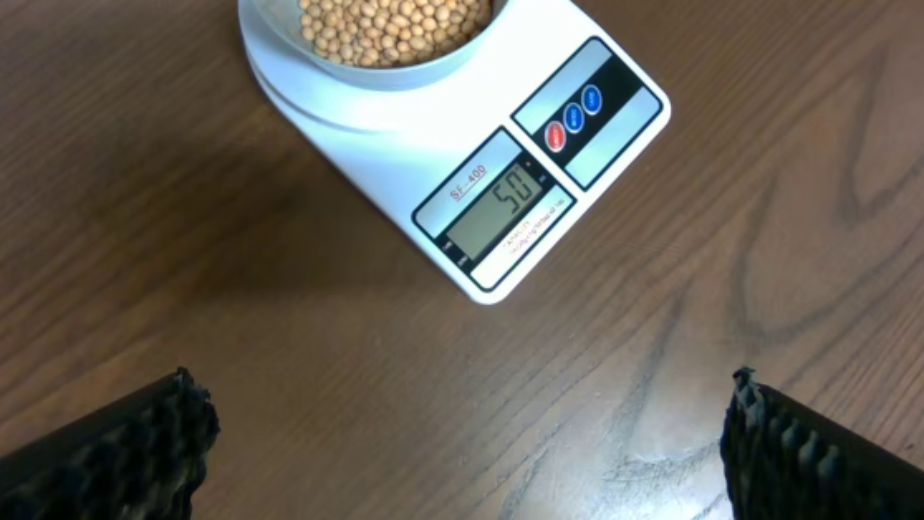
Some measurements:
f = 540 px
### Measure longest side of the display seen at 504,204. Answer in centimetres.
Taking its longest dimension, the display seen at 504,204 measures about 5 centimetres.

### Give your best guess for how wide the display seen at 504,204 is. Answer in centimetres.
A gripper closing on the display seen at 504,204 needs an opening of about 2 centimetres.

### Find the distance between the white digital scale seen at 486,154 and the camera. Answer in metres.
In this image, the depth of the white digital scale seen at 486,154 is roughly 0.27 metres.

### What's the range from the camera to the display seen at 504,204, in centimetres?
The distance between the lens and the display seen at 504,204 is 27 centimetres.

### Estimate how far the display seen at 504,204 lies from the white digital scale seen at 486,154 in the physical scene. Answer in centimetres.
The actual distance between the white digital scale seen at 486,154 and the display seen at 504,204 is close to 3 centimetres.

